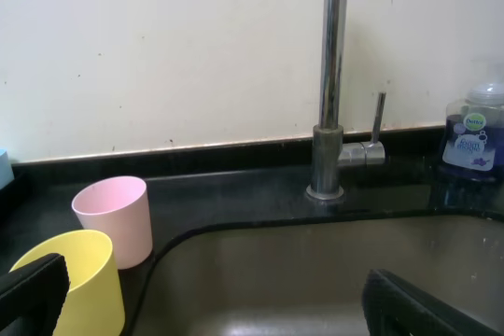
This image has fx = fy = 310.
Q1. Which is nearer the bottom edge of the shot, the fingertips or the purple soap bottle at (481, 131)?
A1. The fingertips

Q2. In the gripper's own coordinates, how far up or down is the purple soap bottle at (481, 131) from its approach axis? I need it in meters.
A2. Down: 0.061 metres

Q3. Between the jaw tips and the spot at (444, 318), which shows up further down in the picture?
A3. The spot at (444, 318)

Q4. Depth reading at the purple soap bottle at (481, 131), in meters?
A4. 0.383 metres

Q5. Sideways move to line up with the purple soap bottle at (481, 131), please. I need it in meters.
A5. Right: 0.329 metres

